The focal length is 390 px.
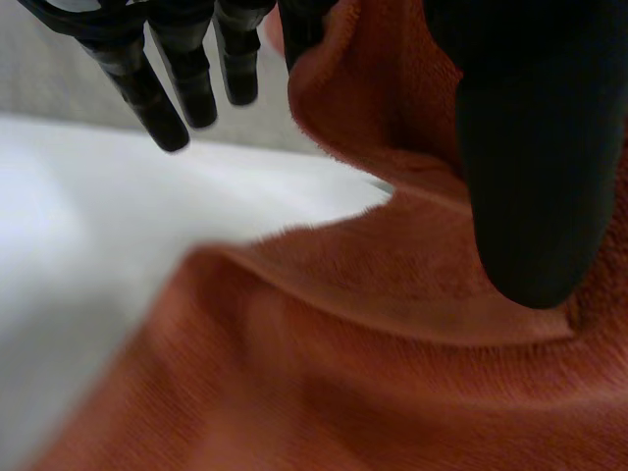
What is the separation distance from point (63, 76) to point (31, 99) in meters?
0.048

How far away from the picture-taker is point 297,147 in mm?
795

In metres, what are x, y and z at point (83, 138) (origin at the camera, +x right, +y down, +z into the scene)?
(-0.278, -0.120, 0.460)

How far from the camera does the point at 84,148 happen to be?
1.414 feet

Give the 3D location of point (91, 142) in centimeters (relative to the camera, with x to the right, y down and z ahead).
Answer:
(-26.6, -11.5, 45.6)

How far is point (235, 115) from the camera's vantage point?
66.8 centimetres

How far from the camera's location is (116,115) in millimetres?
548

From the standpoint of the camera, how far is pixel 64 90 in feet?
1.635

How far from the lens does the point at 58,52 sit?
0.480m

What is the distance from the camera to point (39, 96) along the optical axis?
484 mm

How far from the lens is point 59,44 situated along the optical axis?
18.85 inches

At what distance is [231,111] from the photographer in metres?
0.659

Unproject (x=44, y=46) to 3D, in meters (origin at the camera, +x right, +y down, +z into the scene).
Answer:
(-0.334, -0.238, 0.472)
